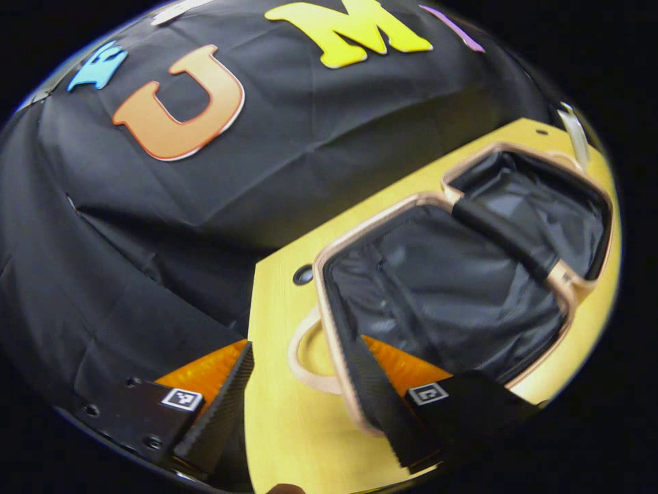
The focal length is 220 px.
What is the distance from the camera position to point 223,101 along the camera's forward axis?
0.288 meters

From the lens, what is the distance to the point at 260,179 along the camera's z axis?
15.42 inches

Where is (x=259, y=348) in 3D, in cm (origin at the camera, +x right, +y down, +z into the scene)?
(-10.2, 17.6, 28.4)

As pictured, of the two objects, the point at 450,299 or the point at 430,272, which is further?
the point at 430,272

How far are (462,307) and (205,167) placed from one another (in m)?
0.481

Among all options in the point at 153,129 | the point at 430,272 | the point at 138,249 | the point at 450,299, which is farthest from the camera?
the point at 138,249

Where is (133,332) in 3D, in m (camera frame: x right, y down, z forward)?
(-0.442, 0.226, 0.307)

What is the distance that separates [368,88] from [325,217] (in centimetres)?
33.6

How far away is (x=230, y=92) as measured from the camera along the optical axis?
0.920ft

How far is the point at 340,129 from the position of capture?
0.365 m

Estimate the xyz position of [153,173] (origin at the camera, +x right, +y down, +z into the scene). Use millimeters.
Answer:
(-365, -180, 323)

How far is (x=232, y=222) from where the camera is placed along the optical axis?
42.6 cm

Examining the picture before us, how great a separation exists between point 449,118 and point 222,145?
517 mm

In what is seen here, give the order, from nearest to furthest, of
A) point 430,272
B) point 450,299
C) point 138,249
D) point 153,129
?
point 450,299, point 430,272, point 153,129, point 138,249

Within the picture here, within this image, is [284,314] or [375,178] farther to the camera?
[375,178]

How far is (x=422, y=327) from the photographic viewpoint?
18.4cm

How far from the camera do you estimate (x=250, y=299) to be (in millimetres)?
558

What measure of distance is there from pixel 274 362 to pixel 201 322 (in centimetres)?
31.3

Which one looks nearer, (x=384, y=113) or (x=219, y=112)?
(x=219, y=112)

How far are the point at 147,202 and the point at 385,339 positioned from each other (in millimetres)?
516

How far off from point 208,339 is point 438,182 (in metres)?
0.688

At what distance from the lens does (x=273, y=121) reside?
1.102 ft

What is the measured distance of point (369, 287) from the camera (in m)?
0.250
